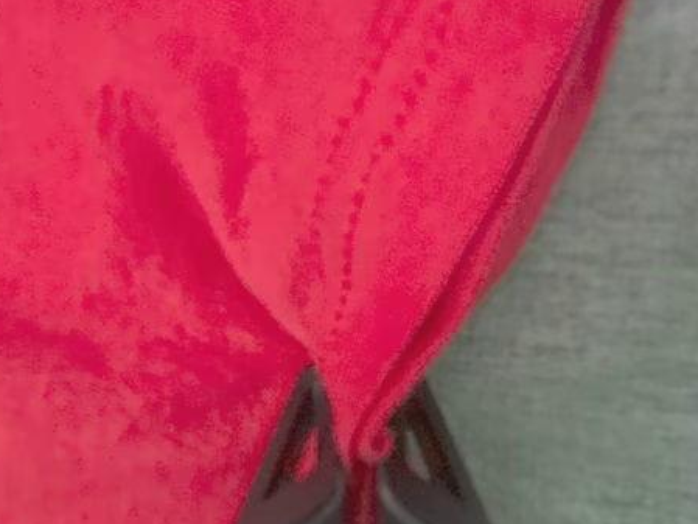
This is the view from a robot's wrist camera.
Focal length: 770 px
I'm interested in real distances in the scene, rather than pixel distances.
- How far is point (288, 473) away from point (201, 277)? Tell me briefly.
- approx 3.1 cm
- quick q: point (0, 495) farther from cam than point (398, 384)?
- yes
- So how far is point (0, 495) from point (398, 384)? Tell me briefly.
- About 6.6 cm.
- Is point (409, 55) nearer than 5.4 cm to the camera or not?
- no
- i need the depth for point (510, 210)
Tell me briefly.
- 9.3 cm, roughly.
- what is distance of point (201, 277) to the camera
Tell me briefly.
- 10.4 cm, roughly.
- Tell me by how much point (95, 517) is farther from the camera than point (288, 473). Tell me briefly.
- My estimate is 2.3 cm.
